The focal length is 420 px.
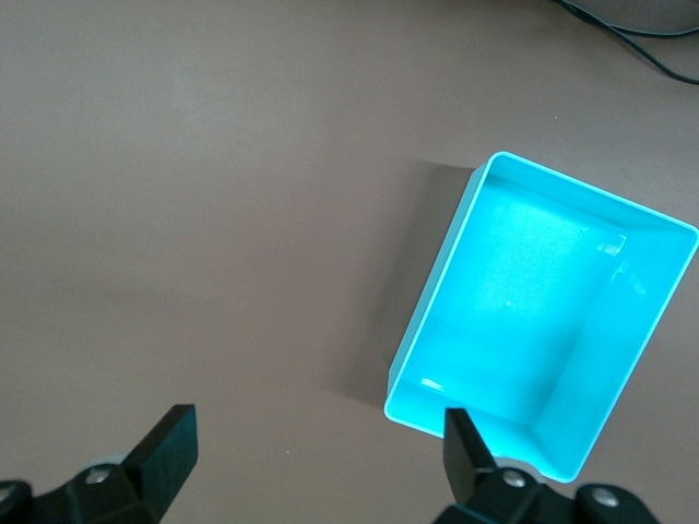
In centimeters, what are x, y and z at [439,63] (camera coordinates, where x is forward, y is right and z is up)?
(52.2, 10.9, 24.8)

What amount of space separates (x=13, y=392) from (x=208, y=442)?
0.291 meters

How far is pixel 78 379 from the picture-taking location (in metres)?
0.601

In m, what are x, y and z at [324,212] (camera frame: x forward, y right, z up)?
(0.554, -0.036, 0.067)

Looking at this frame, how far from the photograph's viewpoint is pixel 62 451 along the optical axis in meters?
0.619

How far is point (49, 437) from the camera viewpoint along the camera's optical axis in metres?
0.616

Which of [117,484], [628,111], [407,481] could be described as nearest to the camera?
[117,484]

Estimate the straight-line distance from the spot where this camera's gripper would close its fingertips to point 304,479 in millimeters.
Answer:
521

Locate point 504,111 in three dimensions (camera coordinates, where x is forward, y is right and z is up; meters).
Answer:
(0.528, 0.191, 0.191)

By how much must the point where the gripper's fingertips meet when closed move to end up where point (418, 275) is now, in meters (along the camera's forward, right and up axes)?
(0.399, 0.099, 0.044)

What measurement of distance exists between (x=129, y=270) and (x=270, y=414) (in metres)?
0.280

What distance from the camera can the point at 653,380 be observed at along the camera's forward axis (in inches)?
22.54

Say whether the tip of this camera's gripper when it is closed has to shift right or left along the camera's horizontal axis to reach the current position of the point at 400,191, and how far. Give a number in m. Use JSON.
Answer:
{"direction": "right", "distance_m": 0.073}

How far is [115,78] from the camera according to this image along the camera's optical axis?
0.536 meters

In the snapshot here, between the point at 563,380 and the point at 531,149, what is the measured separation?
311 millimetres

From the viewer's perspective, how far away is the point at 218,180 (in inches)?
21.73

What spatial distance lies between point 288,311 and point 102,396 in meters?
0.303

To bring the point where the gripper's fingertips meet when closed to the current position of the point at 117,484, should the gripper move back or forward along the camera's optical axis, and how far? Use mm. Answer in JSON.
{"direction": "back", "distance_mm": 59}

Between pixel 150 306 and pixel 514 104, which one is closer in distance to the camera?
pixel 514 104

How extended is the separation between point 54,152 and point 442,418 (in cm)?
61.1

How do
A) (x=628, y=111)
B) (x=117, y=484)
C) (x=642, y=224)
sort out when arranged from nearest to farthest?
(x=117, y=484) → (x=642, y=224) → (x=628, y=111)

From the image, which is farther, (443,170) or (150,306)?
(150,306)

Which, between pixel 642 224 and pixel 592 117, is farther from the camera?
pixel 592 117

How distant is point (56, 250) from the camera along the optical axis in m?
0.573

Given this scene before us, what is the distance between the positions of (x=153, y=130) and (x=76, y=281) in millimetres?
234

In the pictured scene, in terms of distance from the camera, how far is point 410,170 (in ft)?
1.780

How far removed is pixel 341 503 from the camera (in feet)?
2.025
